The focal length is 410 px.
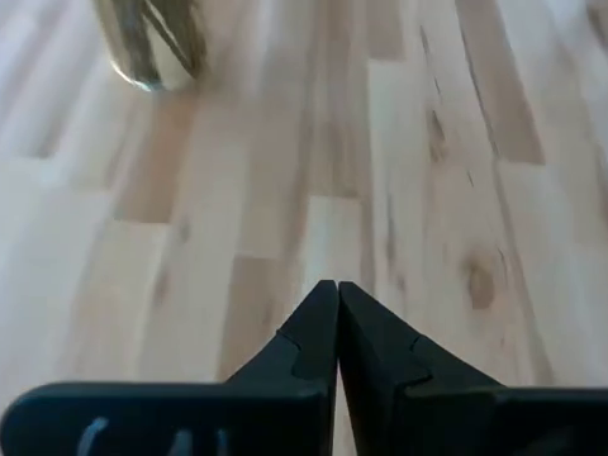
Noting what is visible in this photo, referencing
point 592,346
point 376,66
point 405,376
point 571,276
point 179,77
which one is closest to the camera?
point 405,376

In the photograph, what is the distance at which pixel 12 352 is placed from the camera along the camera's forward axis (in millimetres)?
220

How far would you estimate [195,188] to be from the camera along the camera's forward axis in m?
0.279

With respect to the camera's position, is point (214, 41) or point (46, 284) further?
point (214, 41)

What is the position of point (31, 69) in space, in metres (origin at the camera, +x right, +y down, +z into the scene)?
(-0.218, -0.127, 0.327)

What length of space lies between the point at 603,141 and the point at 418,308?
220mm

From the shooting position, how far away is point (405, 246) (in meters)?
0.265

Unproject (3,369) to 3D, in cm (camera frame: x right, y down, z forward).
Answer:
(-16.0, 7.5, 21.5)

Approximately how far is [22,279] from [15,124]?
128 mm

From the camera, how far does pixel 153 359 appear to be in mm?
222

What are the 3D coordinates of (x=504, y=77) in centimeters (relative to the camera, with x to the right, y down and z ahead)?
(17.4, -13.0, 35.3)

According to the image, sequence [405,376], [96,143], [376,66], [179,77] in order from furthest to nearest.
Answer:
[376,66] → [179,77] → [96,143] → [405,376]

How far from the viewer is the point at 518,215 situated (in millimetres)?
282

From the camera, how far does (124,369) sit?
0.219 meters

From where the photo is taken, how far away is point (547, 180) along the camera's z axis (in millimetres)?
299

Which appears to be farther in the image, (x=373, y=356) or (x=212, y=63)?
(x=212, y=63)

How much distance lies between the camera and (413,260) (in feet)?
0.856

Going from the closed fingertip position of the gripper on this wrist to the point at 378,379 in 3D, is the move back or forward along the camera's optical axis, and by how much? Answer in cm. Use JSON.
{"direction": "back", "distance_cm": 4.0}

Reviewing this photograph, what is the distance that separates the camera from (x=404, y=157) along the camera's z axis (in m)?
0.302

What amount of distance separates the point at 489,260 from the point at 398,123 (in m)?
0.125

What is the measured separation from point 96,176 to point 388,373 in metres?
0.271

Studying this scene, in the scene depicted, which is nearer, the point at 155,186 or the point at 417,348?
the point at 417,348

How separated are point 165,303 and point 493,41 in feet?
1.194

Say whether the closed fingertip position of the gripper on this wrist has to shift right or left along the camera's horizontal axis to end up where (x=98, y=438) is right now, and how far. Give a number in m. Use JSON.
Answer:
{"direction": "left", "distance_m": 0.029}

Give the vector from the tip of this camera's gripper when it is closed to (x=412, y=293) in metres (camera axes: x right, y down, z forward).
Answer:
(0.055, 0.020, 0.140)

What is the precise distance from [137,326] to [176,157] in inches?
4.78

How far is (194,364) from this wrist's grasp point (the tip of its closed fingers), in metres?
0.143
